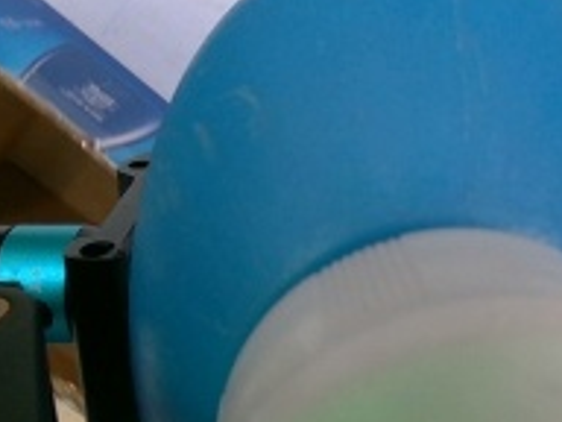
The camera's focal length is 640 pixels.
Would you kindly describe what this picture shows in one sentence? A close-up shows a large, rounded blue object with a whitish, translucent cap-like part, beside black and teal gripper parts, with a brown box edge and a blue item in the background.
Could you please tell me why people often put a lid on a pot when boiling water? A lid traps heat, so the water boils faster.
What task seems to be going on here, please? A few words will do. Gripping or reaching for a blue object
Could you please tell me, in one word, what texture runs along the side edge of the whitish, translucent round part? Ridged
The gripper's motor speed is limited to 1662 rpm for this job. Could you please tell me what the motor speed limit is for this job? 1662 rpm
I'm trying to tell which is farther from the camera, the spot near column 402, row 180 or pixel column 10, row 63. pixel column 10, row 63
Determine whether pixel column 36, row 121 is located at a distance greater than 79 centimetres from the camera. no
